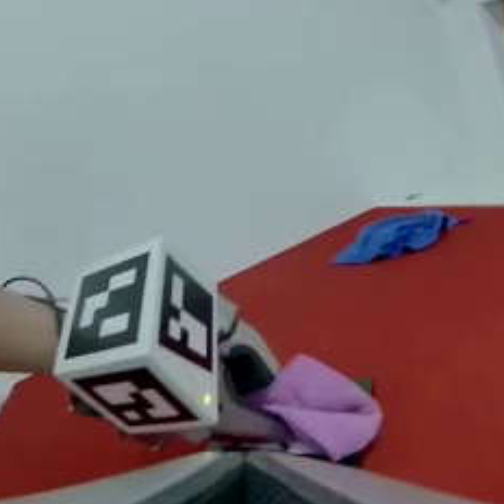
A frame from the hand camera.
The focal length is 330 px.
will need to grip the purple cloth, how wide is it
[a] 6.5 centimetres [b] 3.0 centimetres
[a] 6.5 centimetres
i need the depth for the purple cloth
[a] 2.6 centimetres [b] 25.8 centimetres [c] 5.6 centimetres [d] 12.0 centimetres
[b] 25.8 centimetres
